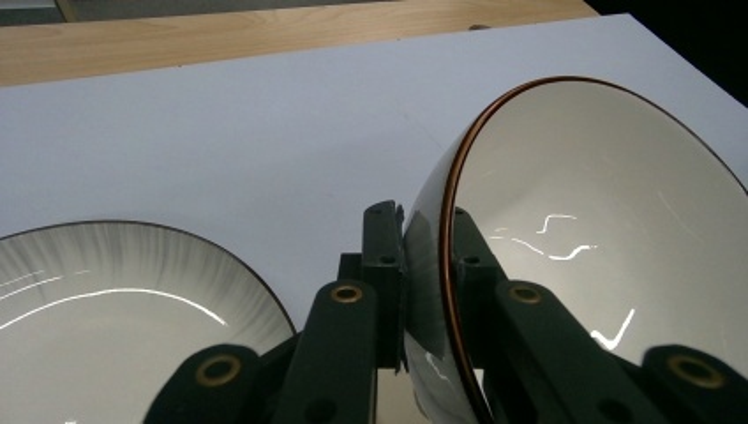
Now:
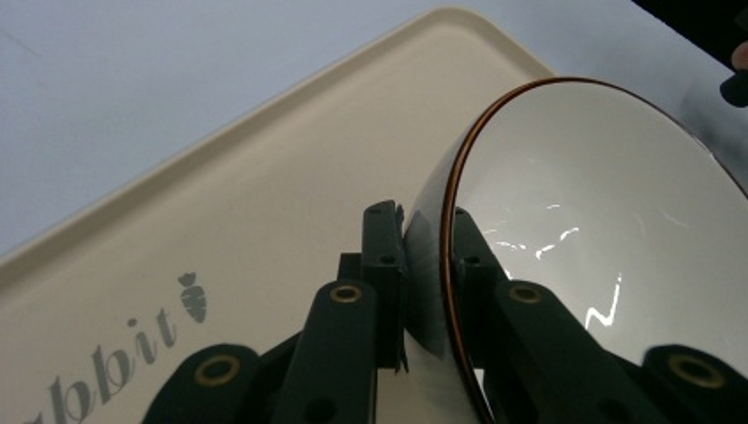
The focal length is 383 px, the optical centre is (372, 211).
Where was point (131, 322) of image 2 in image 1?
hidden
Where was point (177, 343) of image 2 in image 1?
hidden
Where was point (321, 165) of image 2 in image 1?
hidden
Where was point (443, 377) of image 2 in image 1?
on the gripper
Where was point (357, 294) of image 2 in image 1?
on the gripper
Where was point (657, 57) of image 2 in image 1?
out of view
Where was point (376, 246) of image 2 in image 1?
on the gripper
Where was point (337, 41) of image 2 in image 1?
hidden
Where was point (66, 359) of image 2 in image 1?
hidden
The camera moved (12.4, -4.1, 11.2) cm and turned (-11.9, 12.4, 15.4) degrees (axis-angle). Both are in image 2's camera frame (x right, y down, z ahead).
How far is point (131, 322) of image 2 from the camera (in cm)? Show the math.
In image 1: hidden, so can't triangulate
Estimated depth ≈ 13.6 cm
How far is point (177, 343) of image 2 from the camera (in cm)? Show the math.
In image 1: hidden, so can't triangulate
Estimated depth ≈ 13.7 cm
